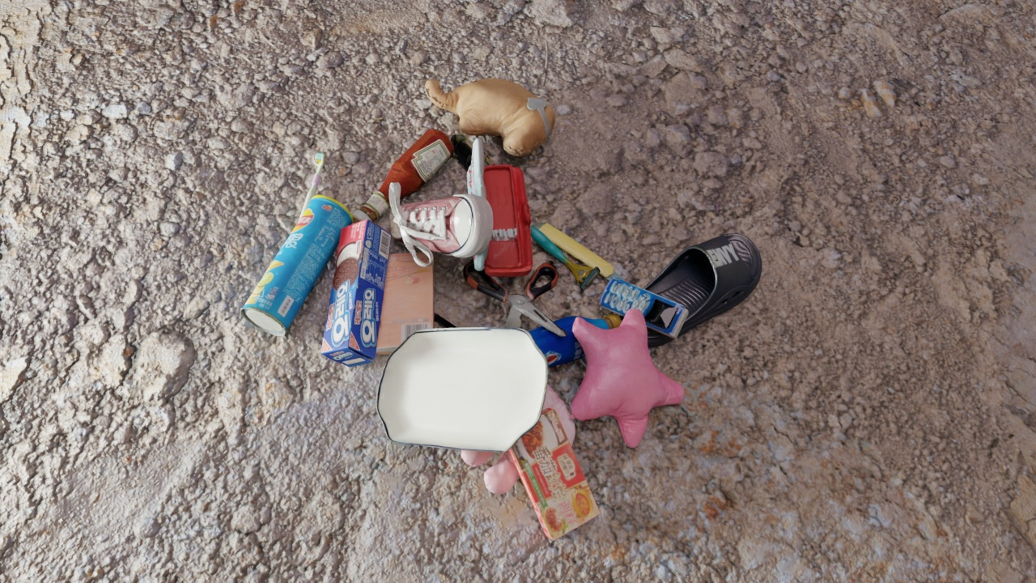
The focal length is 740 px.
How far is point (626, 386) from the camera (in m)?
0.99
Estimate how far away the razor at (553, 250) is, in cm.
115.7
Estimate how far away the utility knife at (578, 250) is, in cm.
117.0
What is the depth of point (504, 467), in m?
0.97
